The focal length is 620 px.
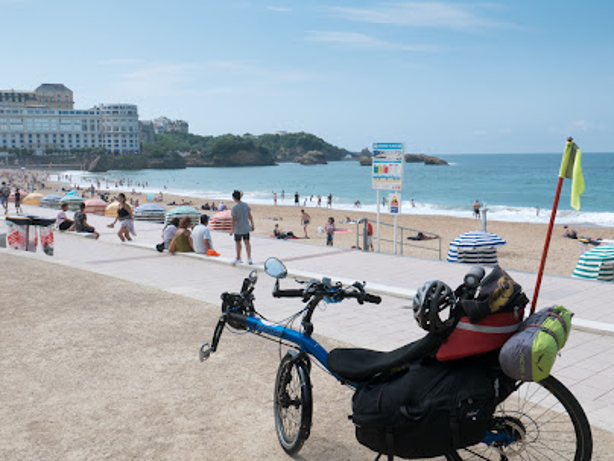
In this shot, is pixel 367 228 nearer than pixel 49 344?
No

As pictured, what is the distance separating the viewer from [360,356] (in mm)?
3575

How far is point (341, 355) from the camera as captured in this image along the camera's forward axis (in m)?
3.65

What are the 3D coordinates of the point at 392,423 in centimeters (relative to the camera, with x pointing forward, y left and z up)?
(314, -44, -98)

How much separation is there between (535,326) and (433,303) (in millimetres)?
493

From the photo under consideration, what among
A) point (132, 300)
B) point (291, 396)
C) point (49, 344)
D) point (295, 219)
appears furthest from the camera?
point (295, 219)

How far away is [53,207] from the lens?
112ft

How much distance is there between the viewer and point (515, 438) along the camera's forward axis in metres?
3.33

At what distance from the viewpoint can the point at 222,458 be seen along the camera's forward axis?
4000 mm

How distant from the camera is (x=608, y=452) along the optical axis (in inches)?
156

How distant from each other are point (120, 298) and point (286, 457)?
17.8 feet

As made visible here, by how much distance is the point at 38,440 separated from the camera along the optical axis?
4.36 meters

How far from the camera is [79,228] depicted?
19.2 meters

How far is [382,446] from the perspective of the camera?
3.22 m

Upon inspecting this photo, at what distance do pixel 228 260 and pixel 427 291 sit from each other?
9992mm

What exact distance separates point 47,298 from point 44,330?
1.66 meters

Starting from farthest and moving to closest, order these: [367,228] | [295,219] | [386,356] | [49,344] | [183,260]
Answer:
1. [295,219]
2. [367,228]
3. [183,260]
4. [49,344]
5. [386,356]

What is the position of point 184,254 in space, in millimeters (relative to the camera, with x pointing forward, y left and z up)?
(13812, 2708, -542)

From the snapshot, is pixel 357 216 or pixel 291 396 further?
pixel 357 216

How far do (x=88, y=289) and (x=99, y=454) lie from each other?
554cm

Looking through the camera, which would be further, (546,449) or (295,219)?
(295,219)

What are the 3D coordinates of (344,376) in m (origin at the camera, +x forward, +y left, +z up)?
(3.48, -0.21, -0.82)

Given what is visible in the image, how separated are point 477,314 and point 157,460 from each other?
2304 mm
